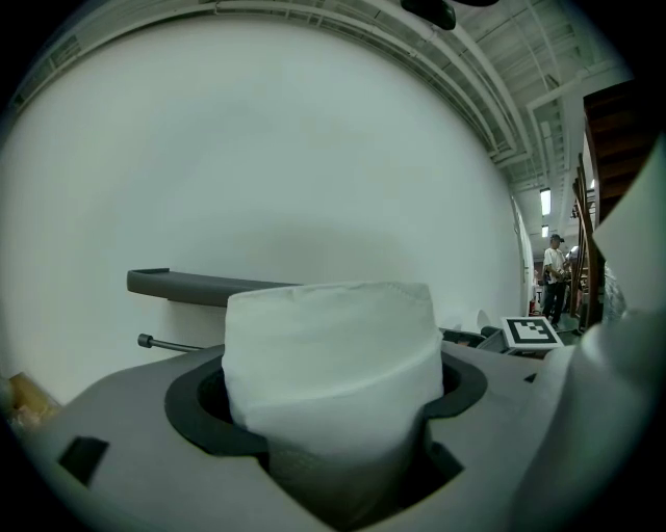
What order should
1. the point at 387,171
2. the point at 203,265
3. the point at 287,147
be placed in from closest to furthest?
the point at 203,265
the point at 287,147
the point at 387,171

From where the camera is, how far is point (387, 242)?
12.41 inches

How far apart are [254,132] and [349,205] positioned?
0.753 feet

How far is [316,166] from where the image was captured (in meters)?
0.265

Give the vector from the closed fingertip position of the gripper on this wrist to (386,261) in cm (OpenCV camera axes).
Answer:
(10.4, -5.9, 20.1)

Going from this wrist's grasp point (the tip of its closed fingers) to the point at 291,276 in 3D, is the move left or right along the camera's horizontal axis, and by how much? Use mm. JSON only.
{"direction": "left", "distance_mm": 70}

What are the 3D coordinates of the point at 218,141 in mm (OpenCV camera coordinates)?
(-200, -216, 197)

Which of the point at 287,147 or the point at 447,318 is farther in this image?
the point at 447,318

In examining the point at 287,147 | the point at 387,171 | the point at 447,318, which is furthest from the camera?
the point at 447,318

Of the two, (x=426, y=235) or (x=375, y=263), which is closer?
(x=375, y=263)

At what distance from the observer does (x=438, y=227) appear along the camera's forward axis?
0.407 meters

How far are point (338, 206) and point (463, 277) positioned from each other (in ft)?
1.704

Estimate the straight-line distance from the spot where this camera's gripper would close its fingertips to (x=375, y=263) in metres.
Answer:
0.212

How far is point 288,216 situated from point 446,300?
1.588 ft

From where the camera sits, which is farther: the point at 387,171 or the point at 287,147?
the point at 387,171

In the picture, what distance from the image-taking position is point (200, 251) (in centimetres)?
18.9

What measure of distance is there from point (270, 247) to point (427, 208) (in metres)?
0.418

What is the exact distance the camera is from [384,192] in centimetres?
32.4

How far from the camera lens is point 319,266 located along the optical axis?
258mm

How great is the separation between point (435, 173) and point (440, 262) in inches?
12.78

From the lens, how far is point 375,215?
30.8 centimetres

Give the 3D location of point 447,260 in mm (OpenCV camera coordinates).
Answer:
(357, -12, 418)

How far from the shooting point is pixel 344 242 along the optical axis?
0.277m

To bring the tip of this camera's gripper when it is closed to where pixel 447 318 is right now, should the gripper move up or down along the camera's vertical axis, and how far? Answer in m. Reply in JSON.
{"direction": "down", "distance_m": 0.114}

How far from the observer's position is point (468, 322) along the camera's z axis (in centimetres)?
45.6

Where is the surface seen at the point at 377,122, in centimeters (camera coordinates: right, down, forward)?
(13.2, -41.4, 35.3)

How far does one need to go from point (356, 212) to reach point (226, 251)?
0.766 ft
